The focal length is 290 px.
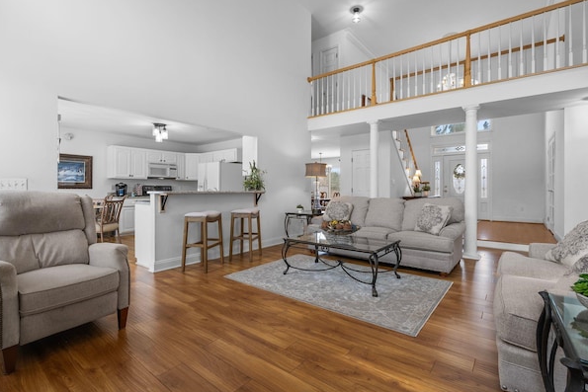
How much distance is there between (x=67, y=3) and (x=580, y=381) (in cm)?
486

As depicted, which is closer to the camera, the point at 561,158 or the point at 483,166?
the point at 561,158

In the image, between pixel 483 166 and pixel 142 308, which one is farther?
pixel 483 166

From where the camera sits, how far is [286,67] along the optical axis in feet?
19.6

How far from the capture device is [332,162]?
45.8 ft

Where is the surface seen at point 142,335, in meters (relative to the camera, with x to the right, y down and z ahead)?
(-1.17, 1.08, 2.23)

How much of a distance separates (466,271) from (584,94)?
2960 mm

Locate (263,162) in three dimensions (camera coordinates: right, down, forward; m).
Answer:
(-0.58, -0.64, 5.47)

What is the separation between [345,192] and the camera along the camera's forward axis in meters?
7.65

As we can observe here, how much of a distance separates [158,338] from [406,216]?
370cm

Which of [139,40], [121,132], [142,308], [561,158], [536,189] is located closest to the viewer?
[142,308]

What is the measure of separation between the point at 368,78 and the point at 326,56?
4.24 ft

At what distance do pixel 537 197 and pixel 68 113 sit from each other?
37.4ft

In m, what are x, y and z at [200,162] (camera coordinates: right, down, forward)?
(-2.57, -0.92, 7.86)

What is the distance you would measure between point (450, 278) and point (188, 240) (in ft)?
11.9

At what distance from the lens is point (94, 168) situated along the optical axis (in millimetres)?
6463

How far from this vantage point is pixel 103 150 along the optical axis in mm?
6567

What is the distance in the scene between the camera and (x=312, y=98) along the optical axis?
21.7ft

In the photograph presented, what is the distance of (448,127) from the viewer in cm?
961

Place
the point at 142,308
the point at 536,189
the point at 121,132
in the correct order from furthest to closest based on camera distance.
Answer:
the point at 536,189 → the point at 121,132 → the point at 142,308

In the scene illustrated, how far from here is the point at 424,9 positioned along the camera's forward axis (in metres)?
6.47

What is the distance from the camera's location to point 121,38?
11.6 feet

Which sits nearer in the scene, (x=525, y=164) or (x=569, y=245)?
(x=569, y=245)
